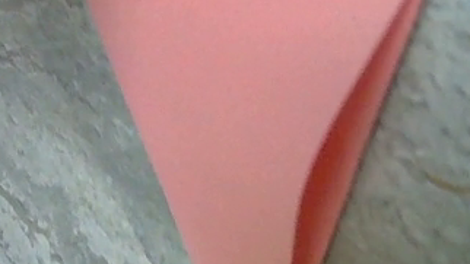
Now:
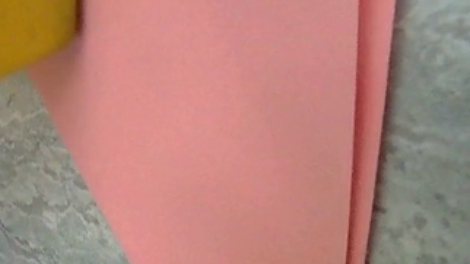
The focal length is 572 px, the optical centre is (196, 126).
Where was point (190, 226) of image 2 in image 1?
out of view
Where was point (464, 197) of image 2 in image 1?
out of view
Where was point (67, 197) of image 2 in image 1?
out of view
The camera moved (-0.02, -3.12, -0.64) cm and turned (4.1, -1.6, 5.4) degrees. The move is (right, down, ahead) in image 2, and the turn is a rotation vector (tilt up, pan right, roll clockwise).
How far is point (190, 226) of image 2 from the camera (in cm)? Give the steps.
Same point in image 1: out of view, so can't triangulate
Depth ~ 9.2 cm
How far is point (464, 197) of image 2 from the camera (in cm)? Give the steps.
Same point in image 1: out of view, so can't triangulate
Depth ~ 6.4 cm
